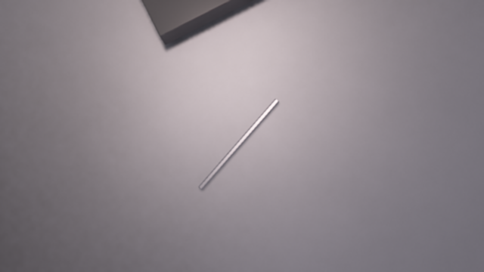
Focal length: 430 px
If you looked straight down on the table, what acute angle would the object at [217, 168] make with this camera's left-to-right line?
49°

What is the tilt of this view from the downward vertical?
9°

